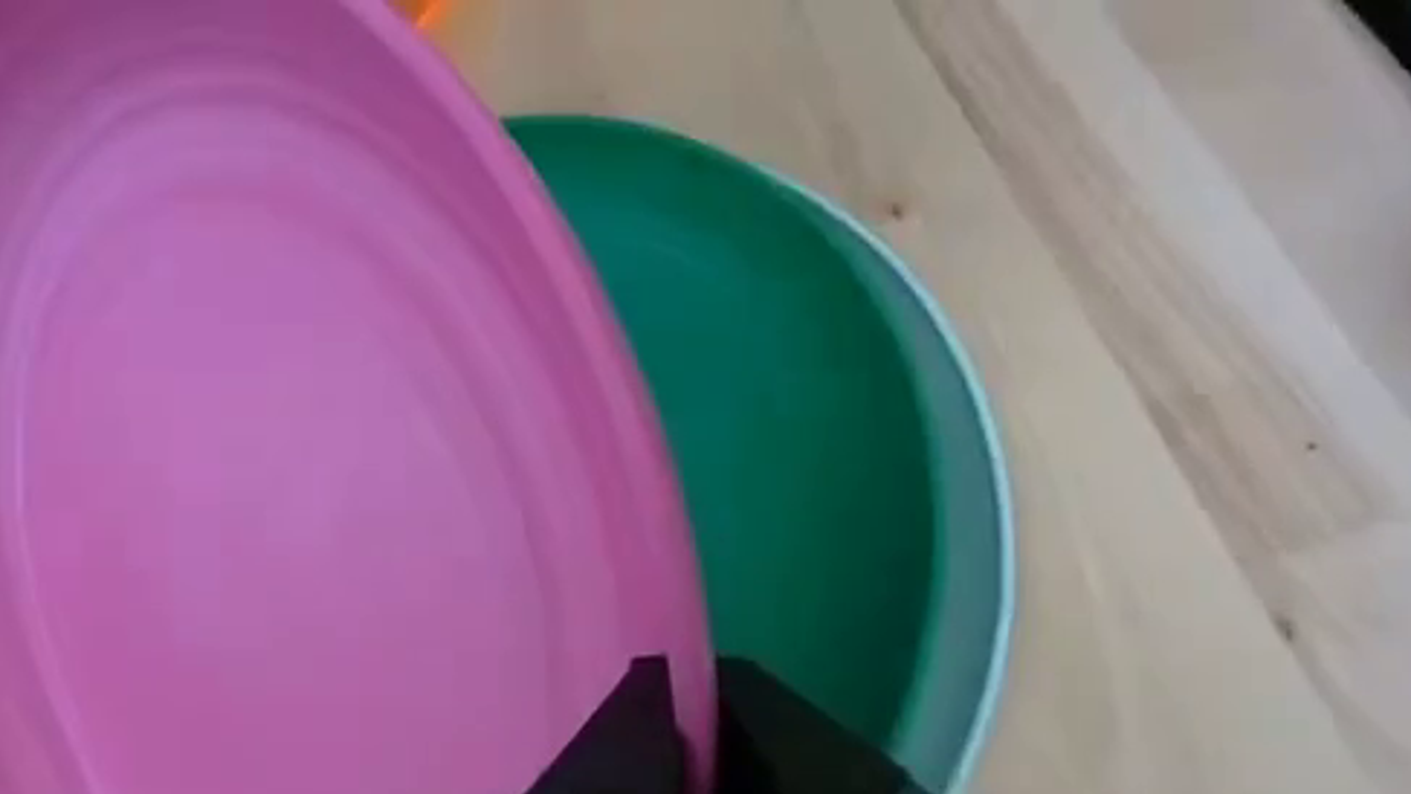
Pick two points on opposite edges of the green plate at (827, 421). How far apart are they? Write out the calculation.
Real span ≈ 16.8 cm
Edge pixels: (696, 142), (955, 788)
Span in the image = √((955 − 696)² + (788 − 142)²) = 696 px
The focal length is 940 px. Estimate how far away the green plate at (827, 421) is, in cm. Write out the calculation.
Depth = focal length × real span / span in the image = 940 × 16.8 / 696 = 22.7 cm
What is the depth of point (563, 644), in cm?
12.4
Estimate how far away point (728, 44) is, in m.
0.303
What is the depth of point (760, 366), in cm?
23.2
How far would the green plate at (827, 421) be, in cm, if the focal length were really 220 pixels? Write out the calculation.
Depth = focal length × real span / span in the image = 220 × 16.8 / 696 = 5.3 cm
